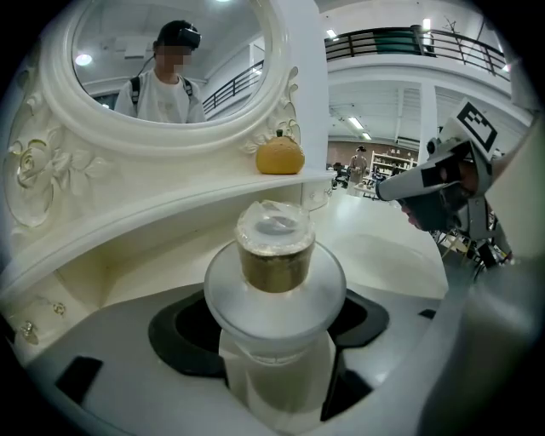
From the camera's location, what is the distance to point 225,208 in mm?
244

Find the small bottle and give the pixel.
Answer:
(274, 255)

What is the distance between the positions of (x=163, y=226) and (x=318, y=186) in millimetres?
326

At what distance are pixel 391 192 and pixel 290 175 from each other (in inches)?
6.41

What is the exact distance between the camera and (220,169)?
22.8 centimetres

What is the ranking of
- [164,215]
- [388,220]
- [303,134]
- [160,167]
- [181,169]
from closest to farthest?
[164,215] → [160,167] → [181,169] → [388,220] → [303,134]

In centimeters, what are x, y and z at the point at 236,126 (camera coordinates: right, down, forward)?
(-7.0, -17.5, 21.0)

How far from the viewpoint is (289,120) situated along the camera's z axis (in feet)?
1.051

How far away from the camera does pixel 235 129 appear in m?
0.211

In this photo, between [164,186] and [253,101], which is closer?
[164,186]

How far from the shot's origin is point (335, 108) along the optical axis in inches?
114.37

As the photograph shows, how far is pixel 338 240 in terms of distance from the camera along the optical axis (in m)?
0.209

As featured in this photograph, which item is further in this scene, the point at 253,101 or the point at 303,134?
the point at 303,134

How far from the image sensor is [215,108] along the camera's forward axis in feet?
11.130

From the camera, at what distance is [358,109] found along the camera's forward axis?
2.621 metres

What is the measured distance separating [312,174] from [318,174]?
0.063 ft

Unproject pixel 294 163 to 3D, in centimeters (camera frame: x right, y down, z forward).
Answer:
(4.1, -10.4, 23.5)

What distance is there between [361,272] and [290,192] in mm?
206
